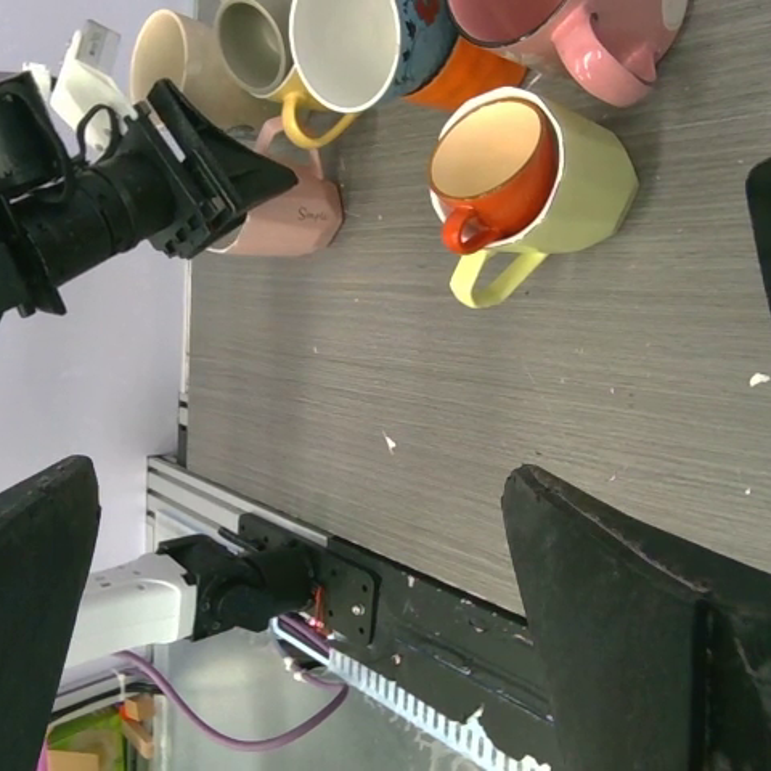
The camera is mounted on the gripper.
In image coordinates where y increases downward, which object has the bigger y value: the pink mug at [607, 36] or the cup? the cup
If a robot asked for the leftmost of the blue-patterned mug at [370, 44] and the cup picked the blue-patterned mug at [370, 44], did it make a mistake? no
Which side of the cup, right or left, should a spoon go if it must sit between the cup and the blue-patterned mug at [370, 44] in the picture? left
Sliding a ruler held flat across the picture from its top edge downward, which of the cup or the pink mug at [607, 36] does the ruler reach first? the pink mug
Which way, left or right, would I slide the gripper in a photo edit to move it toward the pink mug at [607, 36]? right
